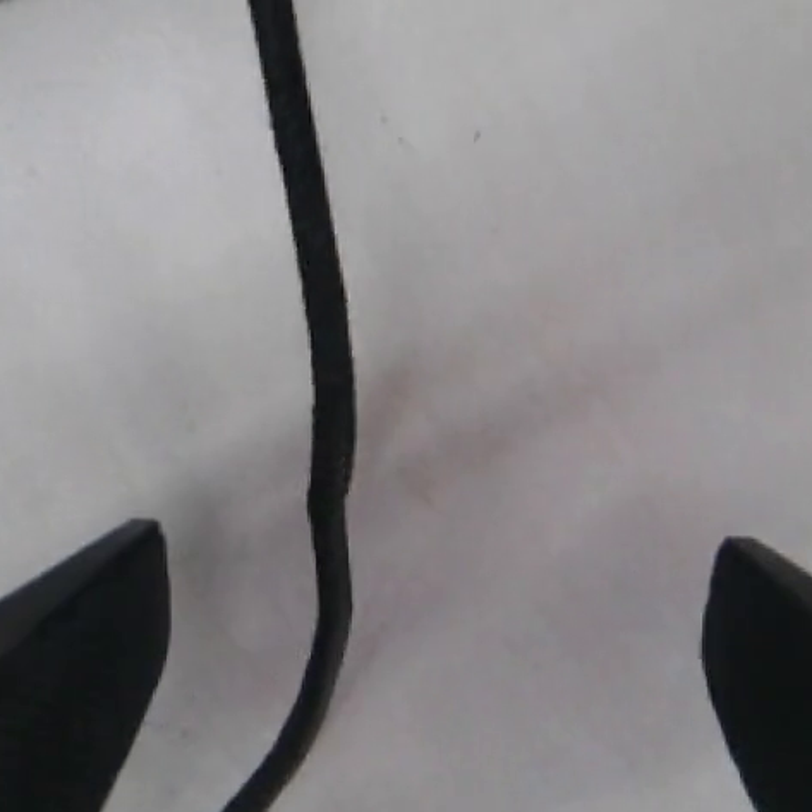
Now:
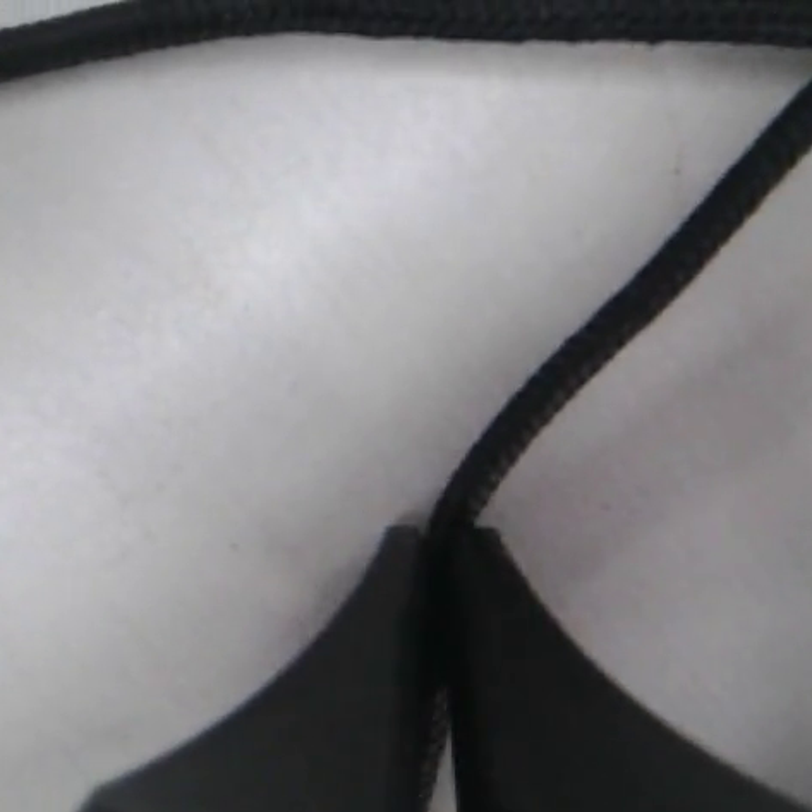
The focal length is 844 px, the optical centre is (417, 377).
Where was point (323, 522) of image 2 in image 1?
out of view
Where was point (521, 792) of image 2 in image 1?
on the gripper
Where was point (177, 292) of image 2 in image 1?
out of view
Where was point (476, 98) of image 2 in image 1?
out of view
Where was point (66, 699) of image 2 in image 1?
out of view
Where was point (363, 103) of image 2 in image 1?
out of view
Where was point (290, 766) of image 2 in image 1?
on the gripper
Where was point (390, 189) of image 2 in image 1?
out of view
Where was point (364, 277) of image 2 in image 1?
out of view
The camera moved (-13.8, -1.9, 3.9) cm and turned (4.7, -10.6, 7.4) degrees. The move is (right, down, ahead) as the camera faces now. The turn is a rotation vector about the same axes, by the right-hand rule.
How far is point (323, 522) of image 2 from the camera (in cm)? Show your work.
Match in image 1: out of view, so can't triangulate
Estimated depth ≈ 13.0 cm
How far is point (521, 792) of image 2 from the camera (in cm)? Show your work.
Match in image 1: it moves with the camera, so can't triangulate
Estimated depth ≈ 5.8 cm
